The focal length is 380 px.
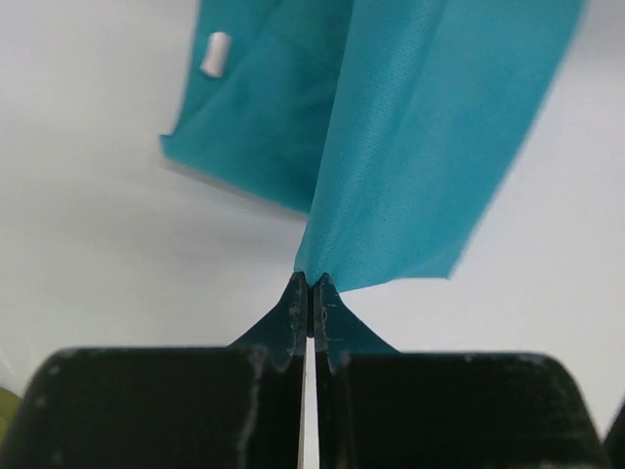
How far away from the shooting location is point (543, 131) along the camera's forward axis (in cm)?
26.2

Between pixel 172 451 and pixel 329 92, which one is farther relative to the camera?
pixel 329 92

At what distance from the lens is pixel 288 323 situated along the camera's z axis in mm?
94

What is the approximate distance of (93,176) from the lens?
0.273 m

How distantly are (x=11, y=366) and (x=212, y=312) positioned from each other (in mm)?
176

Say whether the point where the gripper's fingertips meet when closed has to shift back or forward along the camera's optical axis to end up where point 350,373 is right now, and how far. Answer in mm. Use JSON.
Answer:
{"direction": "back", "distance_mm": 115}

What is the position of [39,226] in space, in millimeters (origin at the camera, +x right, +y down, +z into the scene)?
(-206, -9, 282)

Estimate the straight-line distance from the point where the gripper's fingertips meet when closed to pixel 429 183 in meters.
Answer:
0.137

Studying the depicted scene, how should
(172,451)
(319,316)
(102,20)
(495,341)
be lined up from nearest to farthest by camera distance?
(172,451)
(319,316)
(102,20)
(495,341)

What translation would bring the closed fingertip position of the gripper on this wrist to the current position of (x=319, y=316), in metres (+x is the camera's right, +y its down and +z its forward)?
(0.003, 0.003, -0.049)

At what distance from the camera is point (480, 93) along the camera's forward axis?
0.246m

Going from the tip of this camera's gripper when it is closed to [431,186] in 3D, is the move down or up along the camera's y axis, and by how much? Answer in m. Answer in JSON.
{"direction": "up", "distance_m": 0.052}

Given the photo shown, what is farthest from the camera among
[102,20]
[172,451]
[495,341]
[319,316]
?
[495,341]

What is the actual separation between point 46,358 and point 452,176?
13.58 inches

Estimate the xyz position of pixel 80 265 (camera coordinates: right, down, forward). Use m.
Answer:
(-0.179, 0.021, 0.288)

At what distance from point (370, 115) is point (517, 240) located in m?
0.194

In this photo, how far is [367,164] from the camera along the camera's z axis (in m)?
0.150

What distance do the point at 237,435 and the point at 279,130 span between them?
0.245m

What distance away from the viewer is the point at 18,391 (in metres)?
0.315

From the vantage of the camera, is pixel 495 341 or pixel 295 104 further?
pixel 495 341

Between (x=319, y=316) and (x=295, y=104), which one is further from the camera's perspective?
(x=295, y=104)

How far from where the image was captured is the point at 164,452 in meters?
0.030

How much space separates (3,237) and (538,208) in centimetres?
39.7

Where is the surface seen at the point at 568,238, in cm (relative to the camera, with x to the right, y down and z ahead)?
(18.7, 0.1, 27.9)

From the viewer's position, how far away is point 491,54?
24.1 cm

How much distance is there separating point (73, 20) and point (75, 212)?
0.130 m

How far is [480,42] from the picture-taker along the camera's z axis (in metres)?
0.237
